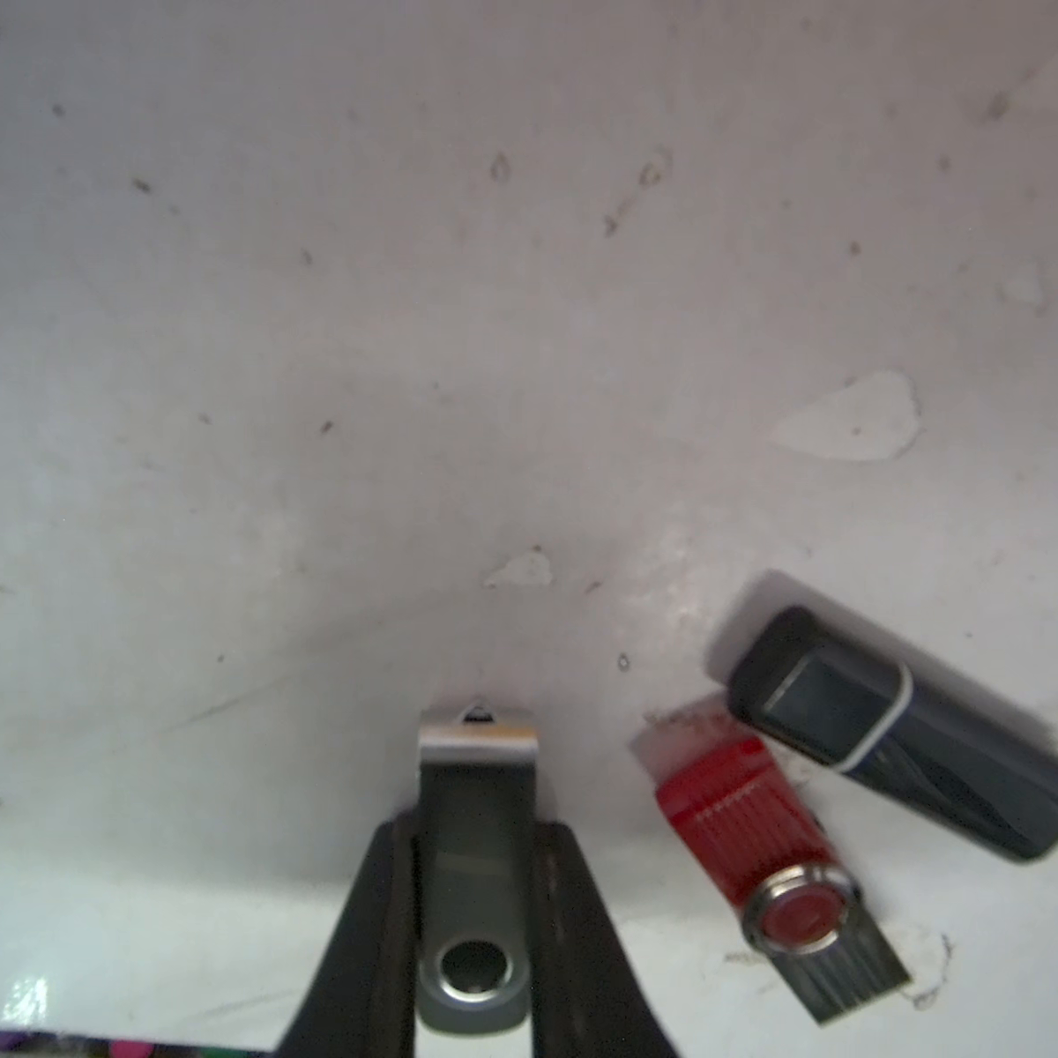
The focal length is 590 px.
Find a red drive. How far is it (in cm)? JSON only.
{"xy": [747, 828], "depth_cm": 8.7}
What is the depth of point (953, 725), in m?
0.081
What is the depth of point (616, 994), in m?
0.062
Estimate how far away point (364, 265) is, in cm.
6.8
